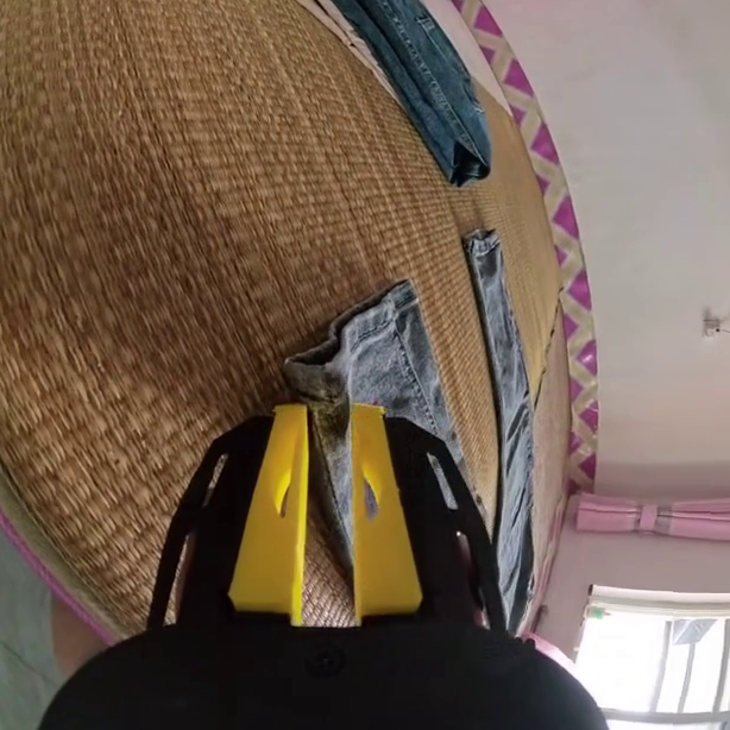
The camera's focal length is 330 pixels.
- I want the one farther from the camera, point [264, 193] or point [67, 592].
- Point [264, 193]
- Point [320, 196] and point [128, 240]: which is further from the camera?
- Point [320, 196]
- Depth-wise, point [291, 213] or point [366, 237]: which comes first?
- Point [291, 213]
